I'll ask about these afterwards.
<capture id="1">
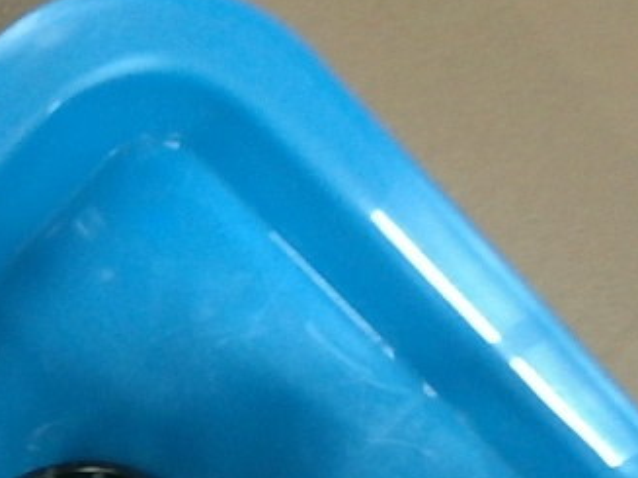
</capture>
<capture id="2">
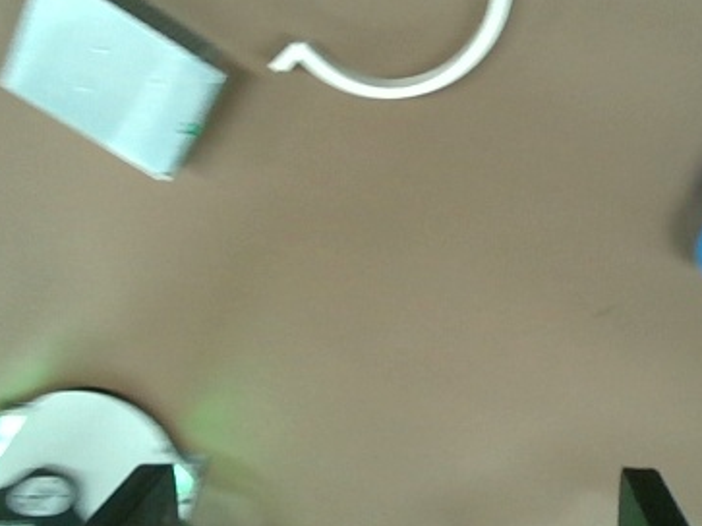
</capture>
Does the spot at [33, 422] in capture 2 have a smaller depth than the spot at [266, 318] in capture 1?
Nope.
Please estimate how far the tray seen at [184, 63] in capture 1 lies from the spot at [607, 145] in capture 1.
96 mm.
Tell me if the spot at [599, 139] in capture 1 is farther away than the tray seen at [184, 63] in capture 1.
Yep.
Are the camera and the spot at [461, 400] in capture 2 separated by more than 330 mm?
Yep.
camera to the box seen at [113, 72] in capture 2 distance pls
528 mm.
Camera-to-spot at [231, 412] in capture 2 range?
723 mm.
